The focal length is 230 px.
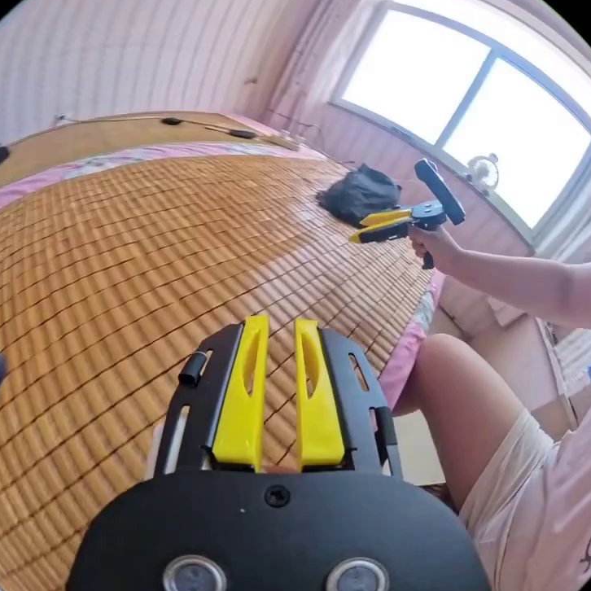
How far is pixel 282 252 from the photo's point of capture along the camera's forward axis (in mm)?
440

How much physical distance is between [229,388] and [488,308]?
6.594 feet

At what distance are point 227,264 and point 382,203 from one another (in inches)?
21.26

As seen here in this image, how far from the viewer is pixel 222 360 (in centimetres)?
8.8

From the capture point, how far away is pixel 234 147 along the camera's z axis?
2.694 feet

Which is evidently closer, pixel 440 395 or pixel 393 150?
pixel 440 395

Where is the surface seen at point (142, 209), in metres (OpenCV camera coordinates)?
(-0.302, -0.178, 0.384)

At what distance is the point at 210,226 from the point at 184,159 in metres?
0.397

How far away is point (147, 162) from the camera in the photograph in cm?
53.0

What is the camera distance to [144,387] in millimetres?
197

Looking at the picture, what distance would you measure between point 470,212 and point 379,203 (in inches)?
46.37

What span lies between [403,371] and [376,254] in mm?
326

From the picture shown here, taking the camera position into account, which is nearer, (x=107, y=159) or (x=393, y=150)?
(x=107, y=159)

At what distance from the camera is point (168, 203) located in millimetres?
424

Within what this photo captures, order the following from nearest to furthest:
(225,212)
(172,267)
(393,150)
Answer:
1. (172,267)
2. (225,212)
3. (393,150)

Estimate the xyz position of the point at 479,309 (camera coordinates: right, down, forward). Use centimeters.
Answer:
(142.9, 8.0, 145.8)

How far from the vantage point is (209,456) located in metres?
0.056

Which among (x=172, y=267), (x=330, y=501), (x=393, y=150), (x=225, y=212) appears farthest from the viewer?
(x=393, y=150)

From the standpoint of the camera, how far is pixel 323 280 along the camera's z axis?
42.5 centimetres

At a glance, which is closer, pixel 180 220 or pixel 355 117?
pixel 180 220

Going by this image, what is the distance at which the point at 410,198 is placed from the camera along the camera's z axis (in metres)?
1.491

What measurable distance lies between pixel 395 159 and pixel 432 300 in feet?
4.510

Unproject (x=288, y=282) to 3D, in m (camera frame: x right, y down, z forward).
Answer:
(-0.012, -0.023, 0.389)
